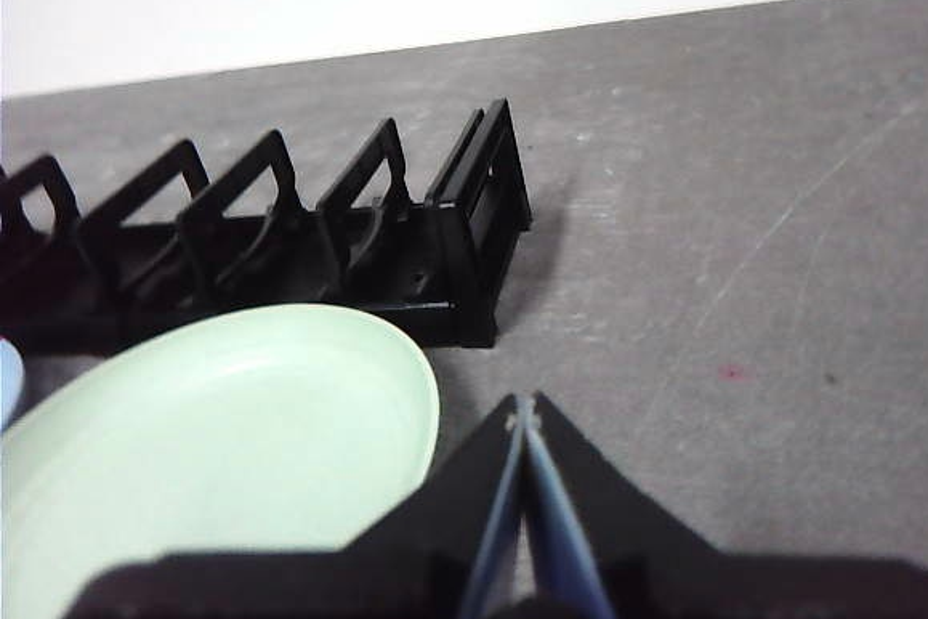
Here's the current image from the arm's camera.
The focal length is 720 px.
**Question:** How far is the green plate at x=273, y=427 from the end effector fingertips?
**Answer:** Roughly 237 millimeters

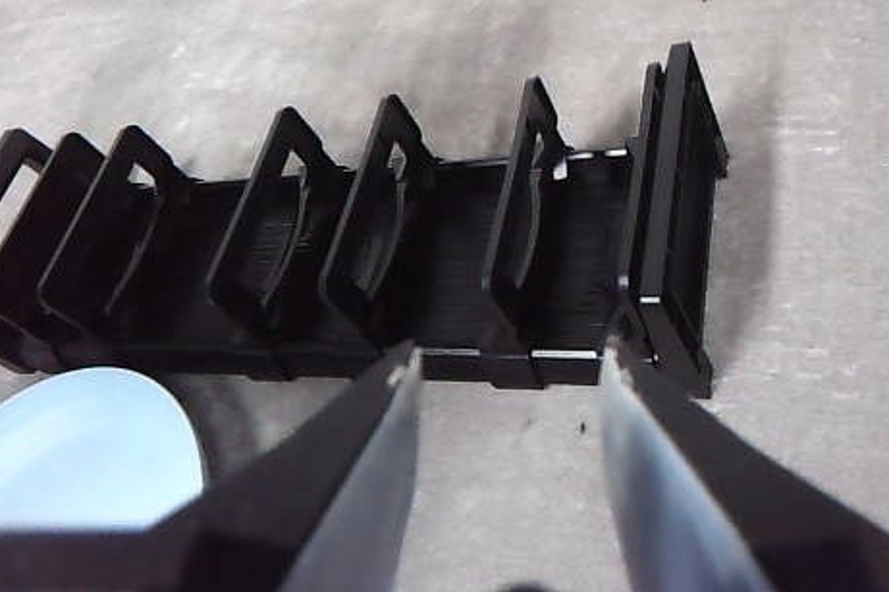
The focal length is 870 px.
**Question:** How far is the blue plate at x=87, y=450 from the end effector fingertips?
**Answer:** Roughly 404 millimeters

